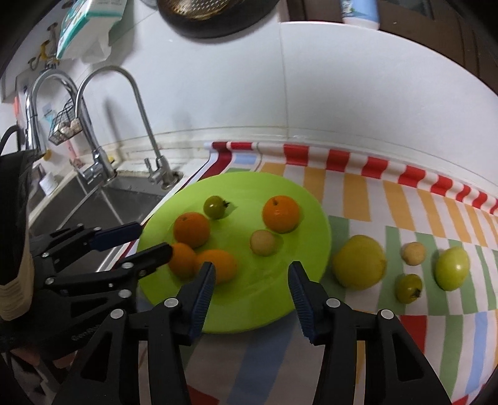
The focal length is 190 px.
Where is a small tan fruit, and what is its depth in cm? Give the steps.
Position in the image: (261, 242)
Endpoints: (249, 243), (275, 243)
Span in pixels = 275 − 249 = 26 px
True span ≈ 2.6 cm
Distance = focal length × true span / span in pixels = 190 × 2.6 / 26 = 19.0 cm
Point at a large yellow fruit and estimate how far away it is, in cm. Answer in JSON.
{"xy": [358, 264], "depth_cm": 13.4}
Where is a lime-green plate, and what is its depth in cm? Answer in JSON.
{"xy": [256, 297], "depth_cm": 15.5}
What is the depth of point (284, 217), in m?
0.193
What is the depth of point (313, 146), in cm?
28.4
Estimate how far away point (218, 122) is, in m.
0.339
